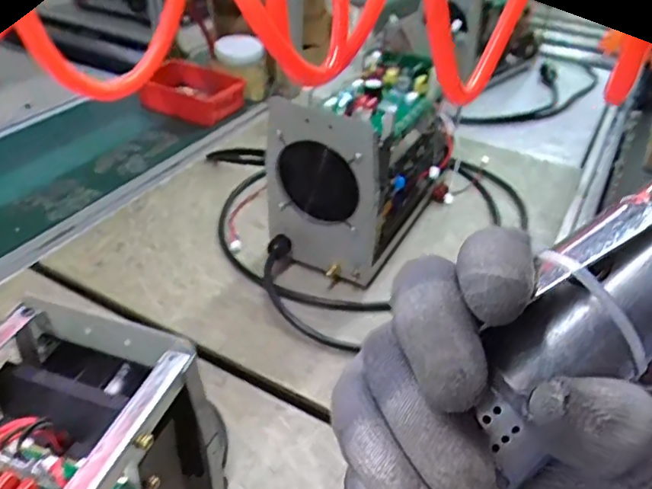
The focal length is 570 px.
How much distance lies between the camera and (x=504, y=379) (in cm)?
16.9

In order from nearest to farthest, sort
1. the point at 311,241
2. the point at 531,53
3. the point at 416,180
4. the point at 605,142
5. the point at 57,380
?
the point at 57,380
the point at 311,241
the point at 416,180
the point at 605,142
the point at 531,53

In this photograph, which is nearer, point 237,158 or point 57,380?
point 57,380

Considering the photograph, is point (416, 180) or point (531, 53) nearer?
point (416, 180)

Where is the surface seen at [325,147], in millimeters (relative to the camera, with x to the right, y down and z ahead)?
(0, -113, 659)

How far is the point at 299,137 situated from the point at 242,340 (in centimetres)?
25.1

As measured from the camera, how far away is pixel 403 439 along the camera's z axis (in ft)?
0.529

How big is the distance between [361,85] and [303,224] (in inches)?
8.17

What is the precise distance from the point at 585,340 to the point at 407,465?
0.207ft

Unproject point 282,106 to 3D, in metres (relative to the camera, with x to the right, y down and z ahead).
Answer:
(-0.051, -0.161, 0.660)

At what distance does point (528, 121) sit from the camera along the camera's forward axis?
1210 millimetres

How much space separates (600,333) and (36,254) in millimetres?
797

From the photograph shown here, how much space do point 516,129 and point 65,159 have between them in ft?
3.044

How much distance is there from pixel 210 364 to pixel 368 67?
487mm

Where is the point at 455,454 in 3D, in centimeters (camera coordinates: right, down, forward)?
(3.5, 5.6, 15.2)

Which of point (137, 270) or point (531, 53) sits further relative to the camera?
point (531, 53)

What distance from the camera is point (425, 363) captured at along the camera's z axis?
0.499 feet

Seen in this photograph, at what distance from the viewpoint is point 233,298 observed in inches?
28.71

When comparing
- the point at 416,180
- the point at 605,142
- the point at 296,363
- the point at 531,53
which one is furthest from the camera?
the point at 531,53

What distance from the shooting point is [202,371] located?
0.631 metres

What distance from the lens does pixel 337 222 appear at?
2.314 feet

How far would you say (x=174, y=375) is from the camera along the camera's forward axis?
33.8 centimetres

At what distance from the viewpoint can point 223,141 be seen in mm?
1060
